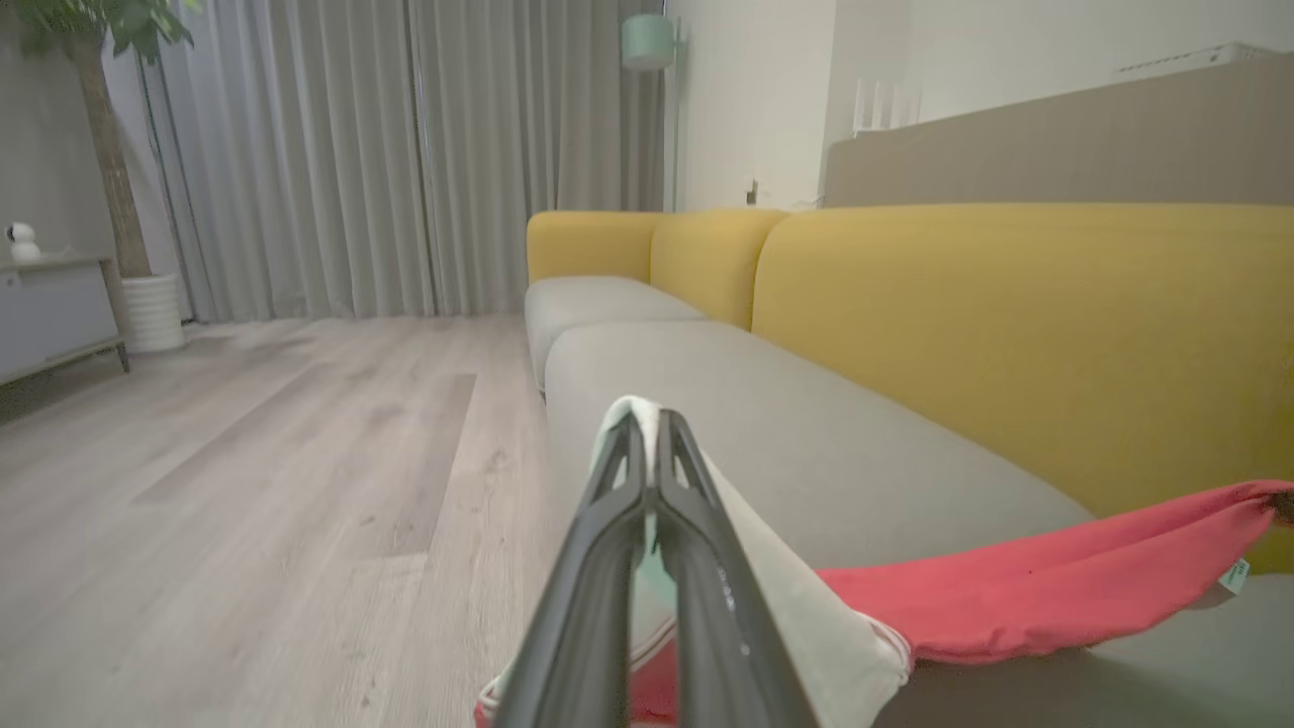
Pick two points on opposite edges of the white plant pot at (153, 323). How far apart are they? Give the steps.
Physical span ≈ 35.5 cm
Edges: (148, 277), (156, 351)
Apparent span = √((156 − 148)² + (351 − 277)²) = 74 px
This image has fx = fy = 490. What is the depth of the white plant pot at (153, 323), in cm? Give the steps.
Depth = focal length × physical span / apparent span = 490 × 35.5 / 74 = 235.1 cm
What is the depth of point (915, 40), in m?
1.51
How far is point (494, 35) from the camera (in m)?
2.87
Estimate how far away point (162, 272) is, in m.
2.72
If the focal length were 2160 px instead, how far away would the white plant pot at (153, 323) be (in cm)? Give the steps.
Depth = focal length × physical span / apparent span = 2160 × 35.5 / 74 = 1036.2 cm
